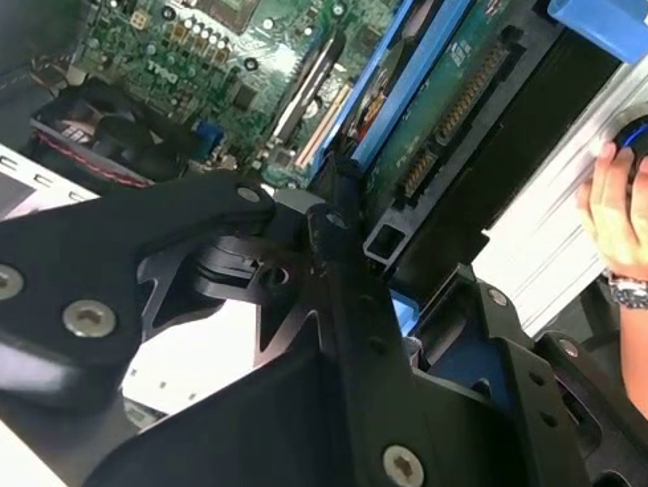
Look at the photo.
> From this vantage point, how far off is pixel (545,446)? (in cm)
7.6 cm
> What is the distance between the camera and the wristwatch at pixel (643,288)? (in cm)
50.2 cm
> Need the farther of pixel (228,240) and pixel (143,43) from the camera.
Pixel (143,43)
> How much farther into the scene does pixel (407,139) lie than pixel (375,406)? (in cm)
6.3 cm
